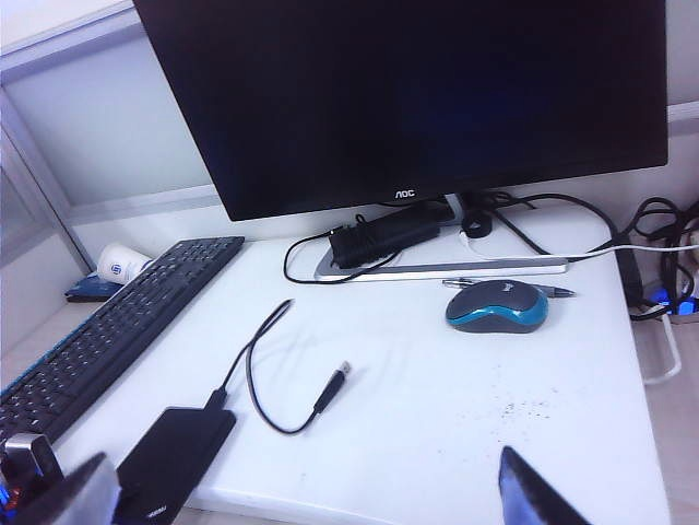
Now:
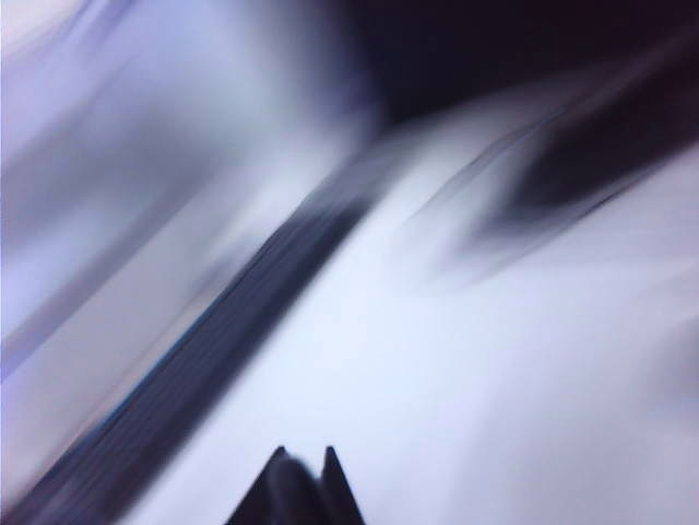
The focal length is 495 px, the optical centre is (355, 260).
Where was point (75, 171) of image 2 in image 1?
out of view
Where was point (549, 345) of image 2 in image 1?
[394, 312]
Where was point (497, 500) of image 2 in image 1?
[364, 380]
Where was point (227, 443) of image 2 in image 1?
[160, 381]
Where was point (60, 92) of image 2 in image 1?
out of view
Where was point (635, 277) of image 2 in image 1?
[439, 280]
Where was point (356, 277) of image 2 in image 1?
[260, 280]
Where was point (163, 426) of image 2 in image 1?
[95, 374]
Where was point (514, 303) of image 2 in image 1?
[374, 293]
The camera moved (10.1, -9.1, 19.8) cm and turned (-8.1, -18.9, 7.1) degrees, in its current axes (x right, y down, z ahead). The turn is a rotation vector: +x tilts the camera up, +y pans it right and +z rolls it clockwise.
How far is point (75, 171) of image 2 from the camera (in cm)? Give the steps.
Match in image 1: out of view, so can't triangulate
Depth by eye ≈ 78.1 cm
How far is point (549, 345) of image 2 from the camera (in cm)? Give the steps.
Match in image 1: (394, 312)
Lens distortion: small
With the camera's turn undone = (394, 312) rotated by (8.1, 18.9, -7.1) degrees = (571, 226)
Shift in y = 226 − 345 = -119 px
Pixels from centre = 226 − 260 = -34 px
Depth = (focal length × move down − pixels from centre × move ahead) ÷ shift = (495 × (-9.1) − (-34) × 19.8) ÷ (-119) = (-4504.5 − (-673.2)) ÷ (-119) = -3831.3 ÷ (-119) = 32.2 cm
